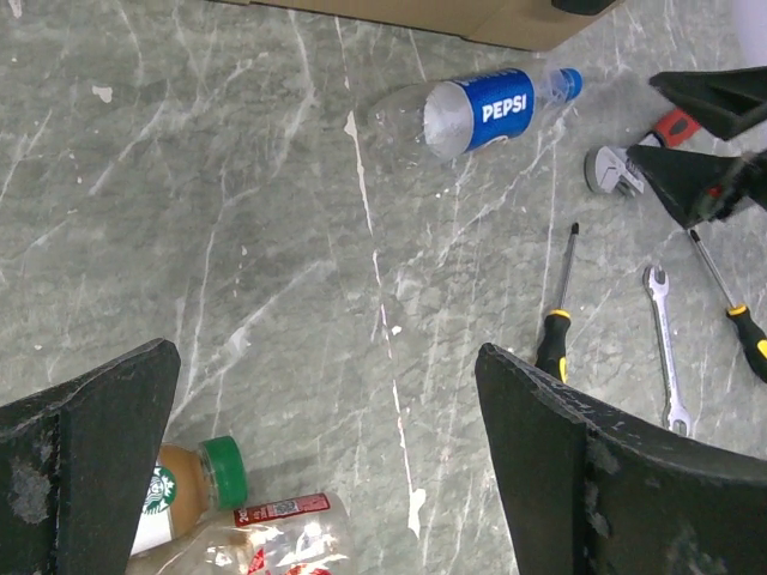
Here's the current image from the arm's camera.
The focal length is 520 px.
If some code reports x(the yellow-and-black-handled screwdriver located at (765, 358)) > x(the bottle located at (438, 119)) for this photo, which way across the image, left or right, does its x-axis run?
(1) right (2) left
(1)

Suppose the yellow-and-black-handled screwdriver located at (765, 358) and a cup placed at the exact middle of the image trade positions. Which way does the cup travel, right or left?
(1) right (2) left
(1)

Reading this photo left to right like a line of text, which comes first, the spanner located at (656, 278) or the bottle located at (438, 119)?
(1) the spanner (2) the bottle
(2)

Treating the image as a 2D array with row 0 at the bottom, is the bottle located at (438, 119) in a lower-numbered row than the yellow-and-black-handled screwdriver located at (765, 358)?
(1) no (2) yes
(1)

